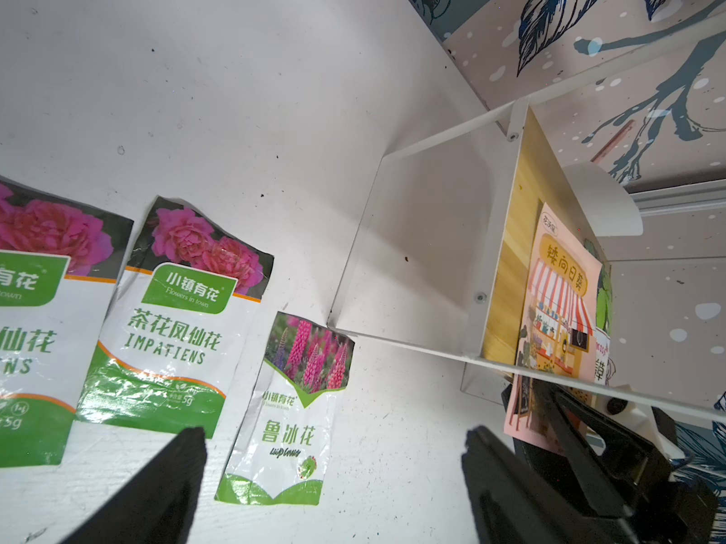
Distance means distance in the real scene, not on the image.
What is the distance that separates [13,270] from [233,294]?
5.04 inches

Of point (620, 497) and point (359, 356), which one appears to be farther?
point (359, 356)

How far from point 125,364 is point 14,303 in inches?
2.68

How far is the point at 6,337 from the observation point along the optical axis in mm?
156

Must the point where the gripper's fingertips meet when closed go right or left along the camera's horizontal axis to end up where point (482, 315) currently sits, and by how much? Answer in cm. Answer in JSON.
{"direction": "right", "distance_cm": 8.5}

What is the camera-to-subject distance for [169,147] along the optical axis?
0.710ft

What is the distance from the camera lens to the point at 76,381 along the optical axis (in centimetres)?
17.8

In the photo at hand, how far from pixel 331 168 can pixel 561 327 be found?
256 mm

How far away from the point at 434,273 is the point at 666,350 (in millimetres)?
564

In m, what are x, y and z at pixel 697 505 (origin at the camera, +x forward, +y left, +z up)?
(0.205, -0.199, -0.131)

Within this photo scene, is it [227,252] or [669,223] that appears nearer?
[227,252]

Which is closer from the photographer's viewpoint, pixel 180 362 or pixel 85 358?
pixel 85 358

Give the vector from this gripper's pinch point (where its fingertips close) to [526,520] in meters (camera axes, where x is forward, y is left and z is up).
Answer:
(-0.024, -0.044, -0.002)

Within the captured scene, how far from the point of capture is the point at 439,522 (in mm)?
443

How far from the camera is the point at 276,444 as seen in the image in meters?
0.270

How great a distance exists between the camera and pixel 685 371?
2.101 ft

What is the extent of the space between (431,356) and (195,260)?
32.9 cm

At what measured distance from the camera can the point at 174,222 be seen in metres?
0.213

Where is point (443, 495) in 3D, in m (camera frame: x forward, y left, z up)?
(0.451, -0.111, -0.296)

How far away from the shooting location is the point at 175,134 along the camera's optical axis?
219 mm

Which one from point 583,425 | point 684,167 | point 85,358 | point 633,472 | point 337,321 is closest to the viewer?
point 85,358

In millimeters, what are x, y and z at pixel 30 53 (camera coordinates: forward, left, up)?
(165, 202, 125)

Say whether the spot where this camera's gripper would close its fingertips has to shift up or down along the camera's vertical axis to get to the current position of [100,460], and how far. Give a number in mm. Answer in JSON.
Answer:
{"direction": "down", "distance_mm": 68}

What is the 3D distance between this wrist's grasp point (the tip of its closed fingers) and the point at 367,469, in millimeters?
301

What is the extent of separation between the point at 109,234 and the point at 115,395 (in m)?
0.101

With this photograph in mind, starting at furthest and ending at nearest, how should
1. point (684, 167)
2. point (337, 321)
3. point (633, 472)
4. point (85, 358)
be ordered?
point (684, 167) > point (337, 321) > point (633, 472) > point (85, 358)

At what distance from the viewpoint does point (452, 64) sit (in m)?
0.487
